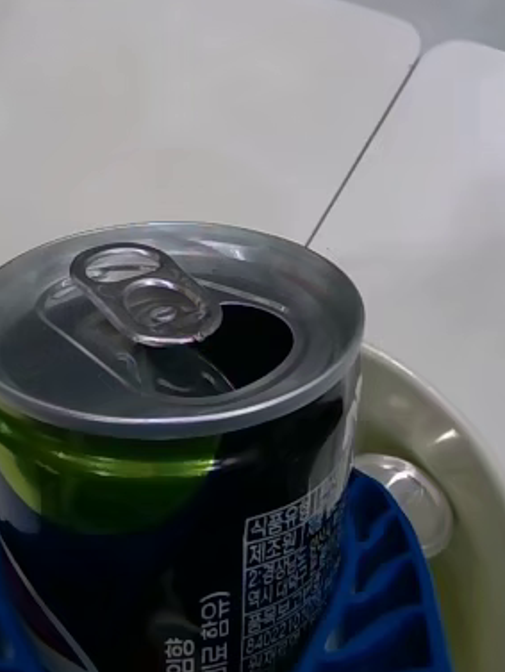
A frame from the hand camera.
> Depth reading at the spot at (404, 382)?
284 mm
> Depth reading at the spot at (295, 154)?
597 mm
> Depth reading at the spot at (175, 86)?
635 mm
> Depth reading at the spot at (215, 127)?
613 mm
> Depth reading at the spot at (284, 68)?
634 mm
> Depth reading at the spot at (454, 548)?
309 mm
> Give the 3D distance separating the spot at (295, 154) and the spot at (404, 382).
358 mm
